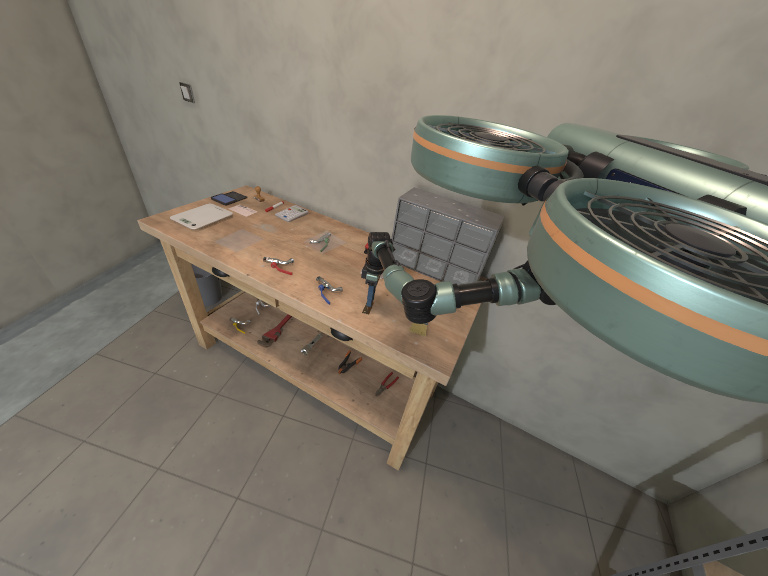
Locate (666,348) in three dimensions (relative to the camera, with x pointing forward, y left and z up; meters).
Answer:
(0.203, -0.191, -0.041)

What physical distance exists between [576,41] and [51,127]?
272.5 centimetres

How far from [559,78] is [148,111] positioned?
2279 millimetres

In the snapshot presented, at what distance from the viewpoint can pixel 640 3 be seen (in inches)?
30.68

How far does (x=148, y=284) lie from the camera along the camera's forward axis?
2275mm

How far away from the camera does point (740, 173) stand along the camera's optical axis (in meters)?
0.38

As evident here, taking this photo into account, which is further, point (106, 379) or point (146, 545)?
point (106, 379)

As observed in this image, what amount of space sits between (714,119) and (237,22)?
5.795 ft

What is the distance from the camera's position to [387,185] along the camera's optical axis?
137.6 centimetres

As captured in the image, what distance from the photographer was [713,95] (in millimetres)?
800

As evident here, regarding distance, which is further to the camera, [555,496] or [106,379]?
[106,379]

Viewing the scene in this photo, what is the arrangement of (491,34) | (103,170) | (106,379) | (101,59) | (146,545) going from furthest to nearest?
(103,170) > (101,59) > (106,379) > (146,545) > (491,34)

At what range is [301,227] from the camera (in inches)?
59.04

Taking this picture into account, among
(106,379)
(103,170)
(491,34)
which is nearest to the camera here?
(491,34)

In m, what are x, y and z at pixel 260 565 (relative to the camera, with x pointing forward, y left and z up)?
(1.174, 0.483, -1.084)

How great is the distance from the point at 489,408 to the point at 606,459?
612mm

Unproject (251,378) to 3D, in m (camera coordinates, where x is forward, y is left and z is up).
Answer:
(1.788, 0.789, -0.539)

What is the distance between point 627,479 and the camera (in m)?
1.59

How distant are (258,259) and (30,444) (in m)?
1.39

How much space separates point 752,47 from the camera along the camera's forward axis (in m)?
0.73

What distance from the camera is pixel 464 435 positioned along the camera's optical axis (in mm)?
1695

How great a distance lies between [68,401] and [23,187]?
4.196ft

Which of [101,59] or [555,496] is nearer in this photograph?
[555,496]
